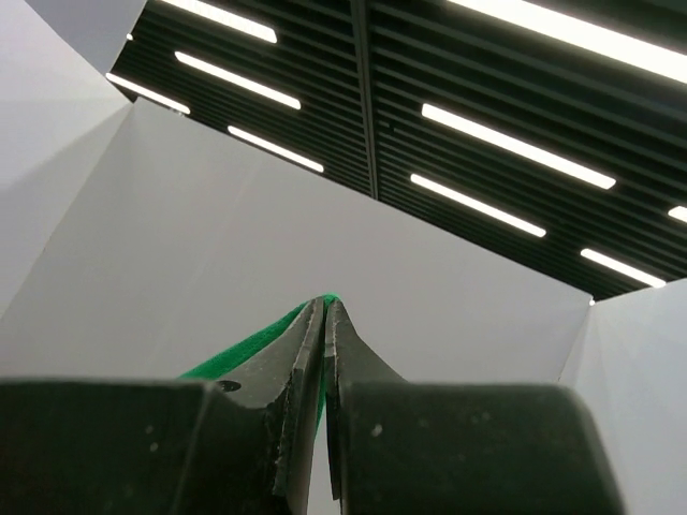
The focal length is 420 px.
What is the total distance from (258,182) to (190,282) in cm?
29.0

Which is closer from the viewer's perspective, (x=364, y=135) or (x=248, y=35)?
(x=248, y=35)

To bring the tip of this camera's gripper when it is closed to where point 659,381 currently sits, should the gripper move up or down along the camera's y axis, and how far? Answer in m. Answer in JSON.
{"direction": "down", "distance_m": 0.136}

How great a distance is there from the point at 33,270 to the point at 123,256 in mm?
237

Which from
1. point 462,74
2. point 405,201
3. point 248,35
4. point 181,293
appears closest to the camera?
point 181,293

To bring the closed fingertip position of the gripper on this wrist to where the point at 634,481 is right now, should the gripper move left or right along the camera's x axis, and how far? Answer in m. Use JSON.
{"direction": "right", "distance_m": 0.354}

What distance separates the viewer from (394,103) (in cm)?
269.6

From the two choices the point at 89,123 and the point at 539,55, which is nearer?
the point at 89,123

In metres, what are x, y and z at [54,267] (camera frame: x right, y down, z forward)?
(-0.718, 0.009, 1.031)

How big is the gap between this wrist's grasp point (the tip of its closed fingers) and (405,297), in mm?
808

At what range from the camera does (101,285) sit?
1.013 m

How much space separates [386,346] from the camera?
0.925 metres

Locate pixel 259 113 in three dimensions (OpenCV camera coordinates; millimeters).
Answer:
(-759, -1353, 3762)

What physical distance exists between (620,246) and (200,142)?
10.380 ft

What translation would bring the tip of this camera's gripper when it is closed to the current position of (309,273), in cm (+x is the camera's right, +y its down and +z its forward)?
(-7.2, 0.5, 82.5)

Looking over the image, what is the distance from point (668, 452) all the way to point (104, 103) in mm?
1261

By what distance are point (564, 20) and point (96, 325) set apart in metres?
1.991

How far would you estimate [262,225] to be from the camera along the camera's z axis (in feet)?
3.304

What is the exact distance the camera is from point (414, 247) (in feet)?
3.161

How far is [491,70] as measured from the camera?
206.3cm

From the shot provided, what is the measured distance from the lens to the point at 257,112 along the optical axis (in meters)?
3.762

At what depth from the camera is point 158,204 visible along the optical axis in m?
1.042

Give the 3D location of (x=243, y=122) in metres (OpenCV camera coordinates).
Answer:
(-0.977, -1.369, 4.069)

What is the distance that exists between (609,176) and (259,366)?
9.178ft

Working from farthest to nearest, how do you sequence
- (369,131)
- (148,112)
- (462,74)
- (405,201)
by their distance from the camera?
(405,201), (369,131), (462,74), (148,112)

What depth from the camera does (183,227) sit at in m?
1.024

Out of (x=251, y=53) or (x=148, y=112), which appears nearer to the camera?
(x=148, y=112)
